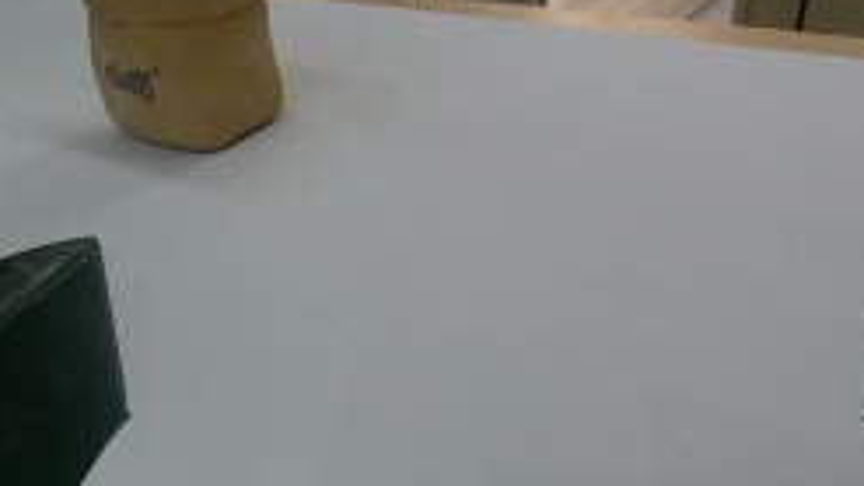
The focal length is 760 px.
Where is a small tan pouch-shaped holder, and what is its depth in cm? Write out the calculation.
Location: (180, 22)
Endpoints: (92, 61), (267, 28)
Apparent size = sqrt((267 - 92)**2 + (61 - 28)**2) = 178 px
Actual size ~ 7.7 cm
Distance = focal length * actual size / apparent size = 760 * 7.7 / 178 = 32.9 cm
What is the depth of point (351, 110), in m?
0.370
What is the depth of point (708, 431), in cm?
18.6
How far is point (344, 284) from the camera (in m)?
0.249
